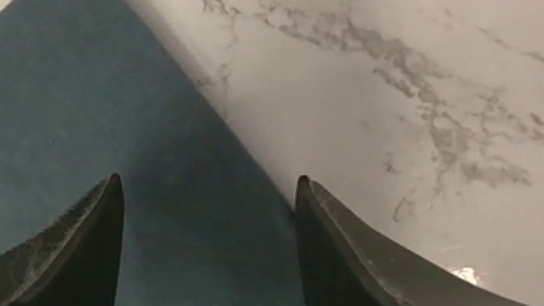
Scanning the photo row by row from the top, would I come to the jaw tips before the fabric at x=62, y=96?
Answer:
no
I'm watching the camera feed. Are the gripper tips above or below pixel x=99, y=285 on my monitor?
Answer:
above
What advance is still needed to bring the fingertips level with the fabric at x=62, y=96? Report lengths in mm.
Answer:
30
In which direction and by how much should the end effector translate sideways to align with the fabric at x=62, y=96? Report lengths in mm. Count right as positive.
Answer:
-40
